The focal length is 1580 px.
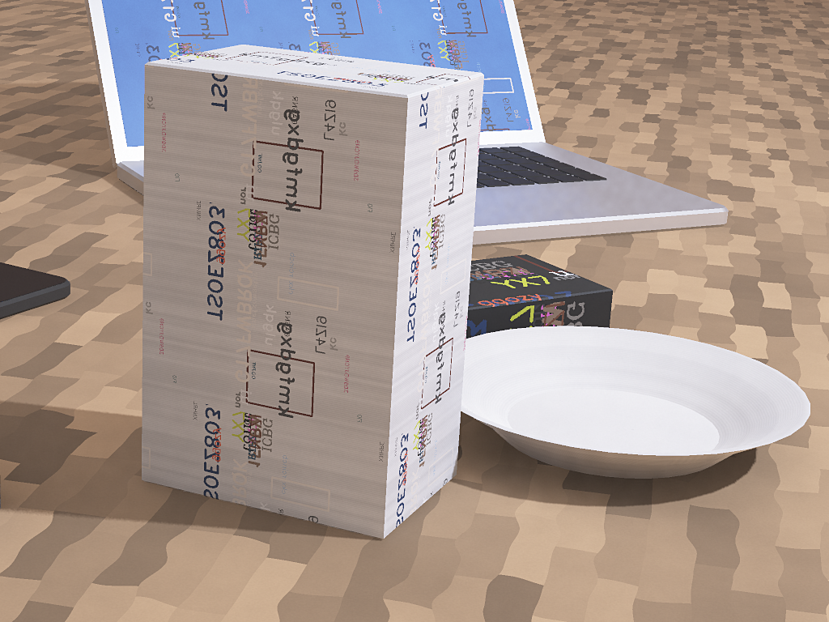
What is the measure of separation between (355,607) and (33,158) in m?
0.668

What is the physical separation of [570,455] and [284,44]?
0.591 meters

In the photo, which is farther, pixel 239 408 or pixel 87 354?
pixel 87 354

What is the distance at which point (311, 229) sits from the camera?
0.506 m

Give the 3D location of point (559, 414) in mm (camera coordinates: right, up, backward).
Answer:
(58, -42, -638)

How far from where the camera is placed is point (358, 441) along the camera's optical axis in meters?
0.518

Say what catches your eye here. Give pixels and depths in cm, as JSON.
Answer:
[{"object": "plate", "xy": [625, 399], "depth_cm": 65.9}]

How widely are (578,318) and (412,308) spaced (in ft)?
0.747

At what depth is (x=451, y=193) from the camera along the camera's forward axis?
0.527 meters

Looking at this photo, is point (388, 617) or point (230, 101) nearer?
point (388, 617)

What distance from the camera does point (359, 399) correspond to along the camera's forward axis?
51.4cm

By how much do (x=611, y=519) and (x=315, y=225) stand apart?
14.9cm

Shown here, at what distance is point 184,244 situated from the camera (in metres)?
0.527

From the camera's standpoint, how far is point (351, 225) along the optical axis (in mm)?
500

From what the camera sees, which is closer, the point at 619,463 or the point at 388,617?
the point at 388,617

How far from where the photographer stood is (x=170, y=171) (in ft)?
1.713

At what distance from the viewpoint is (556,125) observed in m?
1.314

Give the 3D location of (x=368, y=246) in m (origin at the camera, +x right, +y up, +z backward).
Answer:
(-0.014, 0.020, -0.499)
